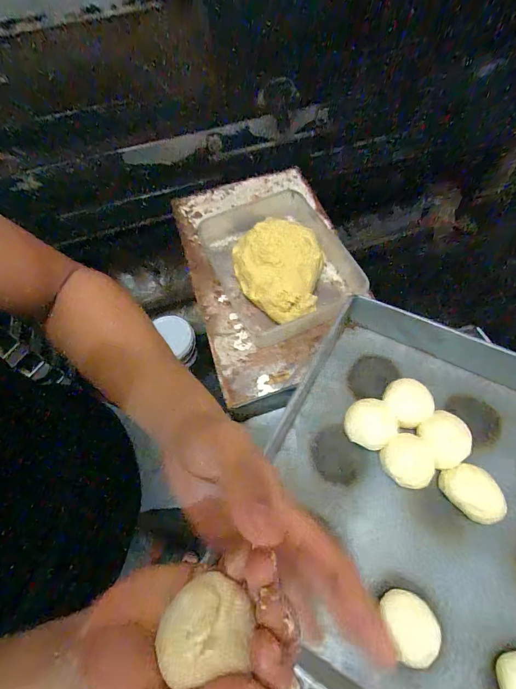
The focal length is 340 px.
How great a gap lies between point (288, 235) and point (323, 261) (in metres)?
0.110

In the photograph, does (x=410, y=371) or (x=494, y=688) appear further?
(x=410, y=371)

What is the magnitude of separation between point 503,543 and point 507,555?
0.040 feet

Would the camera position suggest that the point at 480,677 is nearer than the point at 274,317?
Yes

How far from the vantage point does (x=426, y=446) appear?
42.3 cm

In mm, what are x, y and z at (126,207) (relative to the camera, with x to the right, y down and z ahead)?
(-405, -423, 1052)

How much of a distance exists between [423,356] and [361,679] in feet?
1.237

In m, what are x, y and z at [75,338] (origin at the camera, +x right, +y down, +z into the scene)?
(-0.167, -0.006, 0.312)

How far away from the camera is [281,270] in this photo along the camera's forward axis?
0.756m

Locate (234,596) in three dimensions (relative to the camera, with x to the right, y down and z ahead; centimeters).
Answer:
(-1.2, 12.5, 17.0)

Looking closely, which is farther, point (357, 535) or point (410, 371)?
point (410, 371)

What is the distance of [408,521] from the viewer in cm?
40.0

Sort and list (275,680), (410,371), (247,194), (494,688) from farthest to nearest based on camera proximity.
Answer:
(247,194) → (410,371) → (494,688) → (275,680)

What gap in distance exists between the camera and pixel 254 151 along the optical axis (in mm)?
990

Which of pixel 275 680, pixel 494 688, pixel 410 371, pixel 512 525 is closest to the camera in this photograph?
pixel 275 680

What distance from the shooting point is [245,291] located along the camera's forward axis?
0.787m

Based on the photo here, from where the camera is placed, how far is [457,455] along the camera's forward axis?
1.355 ft

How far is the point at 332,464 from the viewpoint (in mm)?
443

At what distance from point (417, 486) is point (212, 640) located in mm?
333

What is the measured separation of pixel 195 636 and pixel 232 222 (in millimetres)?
941

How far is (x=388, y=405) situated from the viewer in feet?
1.469

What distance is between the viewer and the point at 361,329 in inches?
20.82

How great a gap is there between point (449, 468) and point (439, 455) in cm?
1.8
